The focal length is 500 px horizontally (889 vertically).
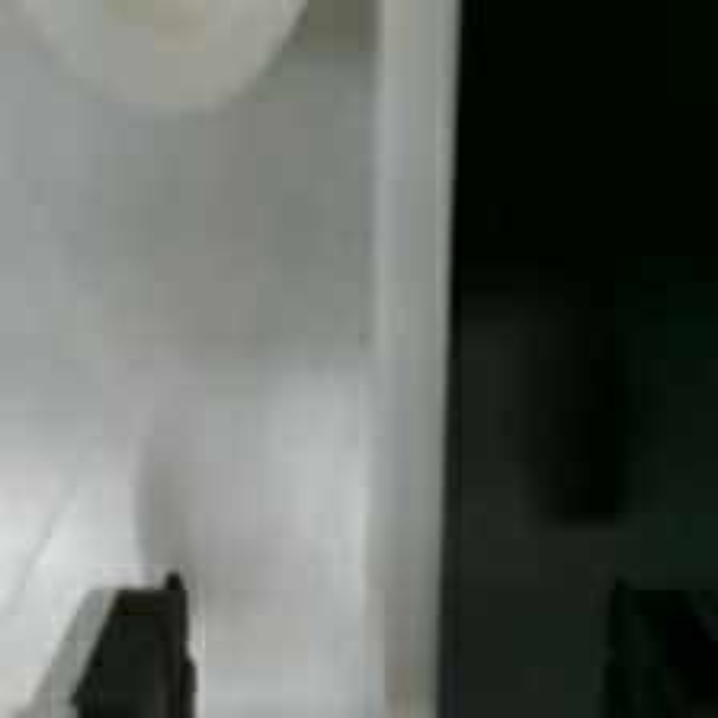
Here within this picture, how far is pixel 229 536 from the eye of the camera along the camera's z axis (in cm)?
10.3

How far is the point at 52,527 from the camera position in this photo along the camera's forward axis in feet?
0.331

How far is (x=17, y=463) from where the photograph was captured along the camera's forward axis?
0.098 meters

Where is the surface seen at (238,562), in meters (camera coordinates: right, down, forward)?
(-0.026, 0.024, 0.105)

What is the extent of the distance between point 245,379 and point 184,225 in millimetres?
19

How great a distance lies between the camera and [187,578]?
0.105 meters

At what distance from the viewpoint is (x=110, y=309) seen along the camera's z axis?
3.60 inches

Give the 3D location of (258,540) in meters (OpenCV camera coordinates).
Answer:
(-0.022, 0.022, 0.104)

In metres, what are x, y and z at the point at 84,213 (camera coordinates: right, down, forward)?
(-0.048, -0.014, 0.088)

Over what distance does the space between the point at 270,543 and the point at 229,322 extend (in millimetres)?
28

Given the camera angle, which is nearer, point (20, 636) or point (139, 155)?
point (139, 155)

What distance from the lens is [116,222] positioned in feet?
0.289

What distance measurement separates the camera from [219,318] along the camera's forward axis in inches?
3.65

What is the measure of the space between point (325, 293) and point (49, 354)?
51 millimetres

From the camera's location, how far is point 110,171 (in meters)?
0.086

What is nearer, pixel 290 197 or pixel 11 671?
pixel 290 197

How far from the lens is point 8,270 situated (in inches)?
3.51

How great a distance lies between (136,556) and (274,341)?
3.9 centimetres

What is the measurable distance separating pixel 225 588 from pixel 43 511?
0.119 ft

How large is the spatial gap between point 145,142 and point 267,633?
0.199 ft
